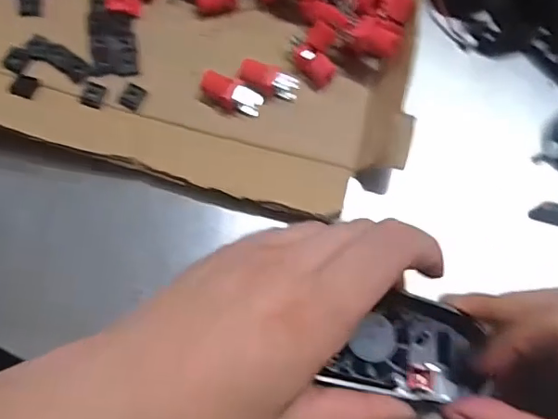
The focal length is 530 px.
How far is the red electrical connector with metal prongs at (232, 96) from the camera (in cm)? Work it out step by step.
Edge pixels: (200, 81), (262, 105)
True span: about 3.8 cm
Span in the image = sqrt((262 - 200)^2 + (105 - 81)^2) = 66 px
Distance = focal length * true span / span in the image = 530 * 3.8 / 66 = 30.5 cm
